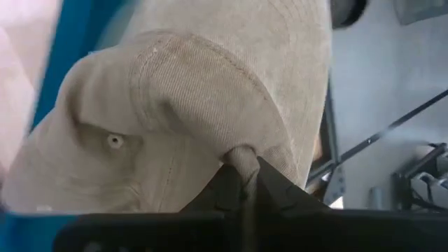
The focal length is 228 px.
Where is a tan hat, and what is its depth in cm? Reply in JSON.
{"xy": [204, 105], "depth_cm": 9.4}
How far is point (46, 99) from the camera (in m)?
0.18
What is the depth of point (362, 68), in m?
1.89
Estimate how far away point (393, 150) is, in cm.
235.9
